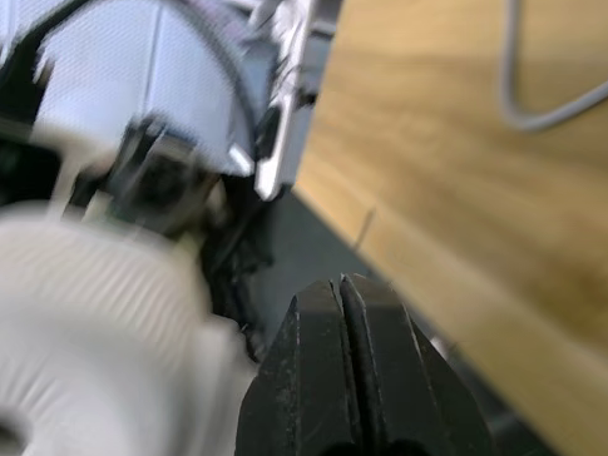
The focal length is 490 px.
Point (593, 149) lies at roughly 25.4 centimetres from the camera.
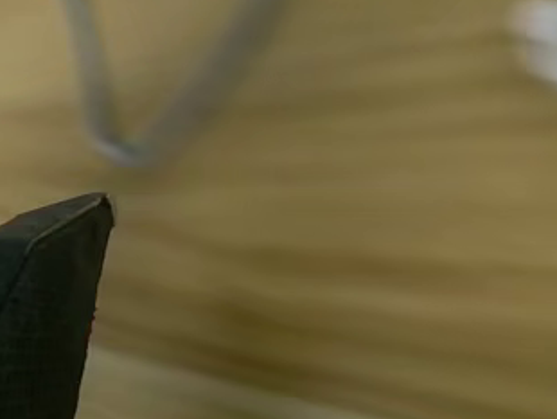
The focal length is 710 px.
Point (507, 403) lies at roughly 22.1 centimetres from the camera.
